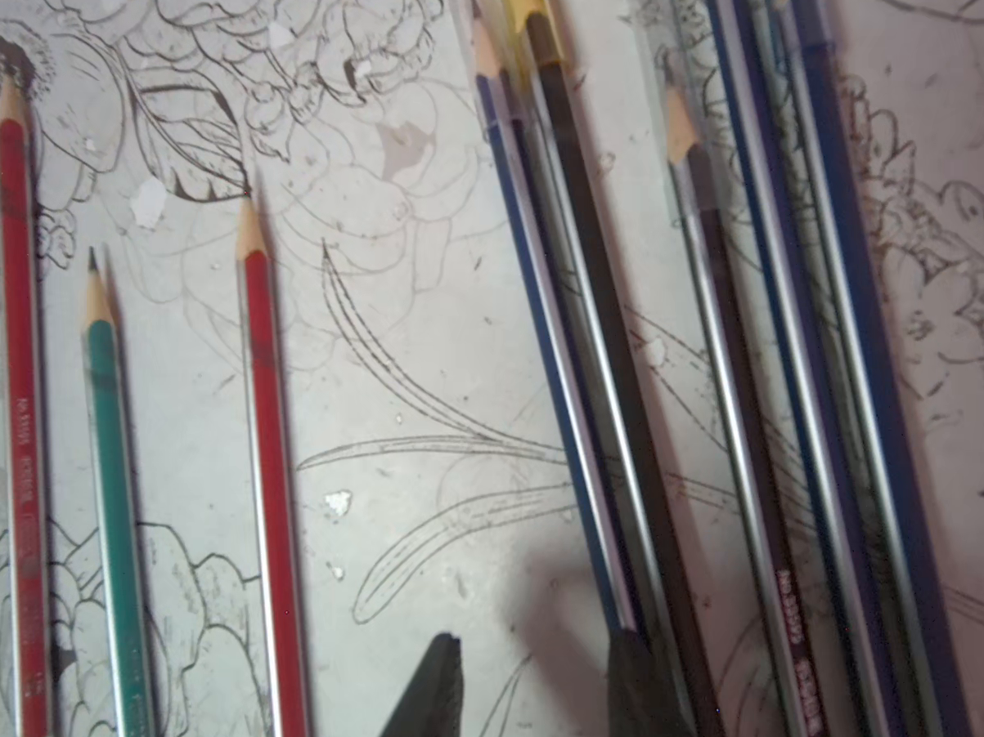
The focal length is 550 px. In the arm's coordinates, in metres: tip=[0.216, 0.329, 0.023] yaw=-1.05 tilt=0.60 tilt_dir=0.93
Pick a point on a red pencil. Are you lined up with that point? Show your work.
Red pencil: pixel (258, 312)
Going straight down, the gripper lands at: (553, 633)
Gap right in the picture: about -0.066 m
Gap up in the picture: about 0.061 m
Picture right, in the arm's axes = (cos(yaw), sin(yaw)) = (cos(-1.05), sin(-1.05)) = (0.498, -0.867)
Picture up, in the arm's axes = (-sin(yaw), cos(yaw)) = (0.867, 0.498)
Move = gap right * picture right + gap up * picture up = -0.066 * (0.498, -0.867) + 0.061 * (0.867, 0.498) = (0.020, 0.088) m
Target = tip + move = (0.216, 0.329) + (0.020, 0.088) = (0.236, 0.417) m
Distance to move = sqrt(0.020^2 + 0.088^2) = 0.090 m
Lined up (within 0.02 m)? 0.090 >= 0.02, so no
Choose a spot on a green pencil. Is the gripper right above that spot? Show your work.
Green pencil: pixel (100, 339)
Going straight down, the gripper lands at: (553, 633)
Gap right in the picture: about -0.114 m
Gap up in the picture: about 0.056 m
Picture right, in the arm's axes = (cos(yaw), sin(yaw)) = (cos(-1.05), sin(-1.05)) = (0.498, -0.867)
Picture up, in the arm's axes = (-sin(yaw), cos(yaw)) = (0.867, 0.498)
Move = gap right * picture right + gap up * picture up = -0.114 * (0.498, -0.867) + 0.056 * (0.867, 0.498) = (-0.008, 0.127) m
Target = tip + move = (0.216, 0.329) + (-0.008, 0.127) = (0.208, 0.456) m
Distance to move = sqrt((-0.008)^2 + 0.127^2) = 0.127 m
Lined up (within 0.02 m)? 0.127 >= 0.02, so no
